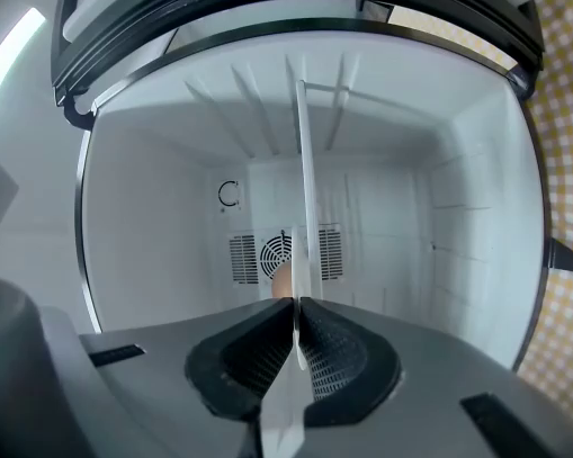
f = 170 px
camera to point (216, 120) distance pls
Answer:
~153 millimeters
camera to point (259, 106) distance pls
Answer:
~138 millimeters
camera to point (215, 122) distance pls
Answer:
~155 millimeters
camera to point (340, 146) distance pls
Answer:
~234 millimeters
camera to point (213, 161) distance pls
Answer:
~258 millimeters
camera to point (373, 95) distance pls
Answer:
~118 millimeters
